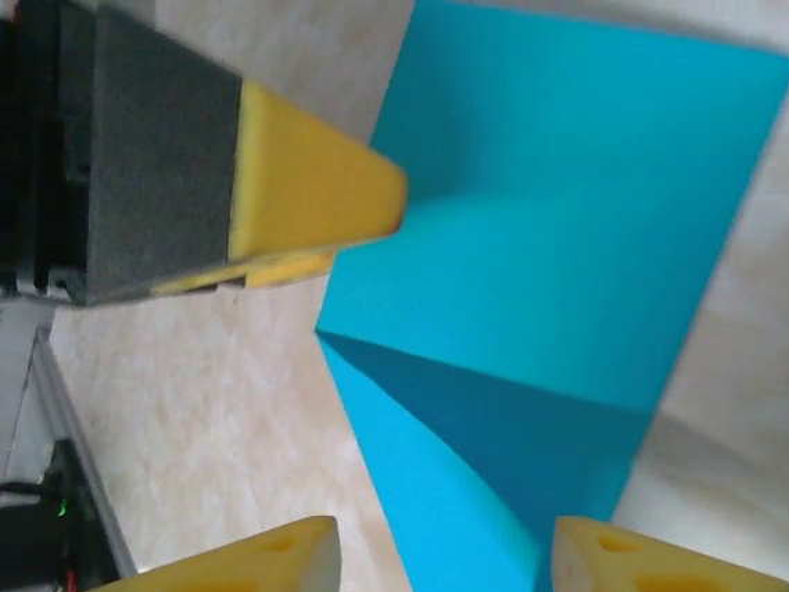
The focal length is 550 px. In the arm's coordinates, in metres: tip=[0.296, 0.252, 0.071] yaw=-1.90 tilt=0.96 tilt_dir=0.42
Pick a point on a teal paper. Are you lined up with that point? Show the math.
Teal paper: pixel (504, 338)
Going straight down, the gripper lands at: (606, 513)
Error right in the picture ≈ -0.018 m
Error up in the picture ≈ 0.044 m
Picture right, in the arm's axes = (cos(yaw), sin(yaw)) = (cos(-1.90), sin(-1.90)) = (-0.323, -0.946)
Picture up, in the arm's axes = (-sin(yaw), cos(yaw)) = (0.946, -0.323)
Move = error right · picture right + error up · picture up = -0.018 · (-0.323, -0.946) + 0.044 · (0.946, -0.323) = (0.047, 0.003) m
Goal = tip + move = (0.296, 0.252) + (0.047, 0.003) = (0.343, 0.255) m
Length of the move = √(0.047² + 0.003²) = 0.047 m
Lined up (within 0.02 m)? 0.047 ≥ 0.02, so no
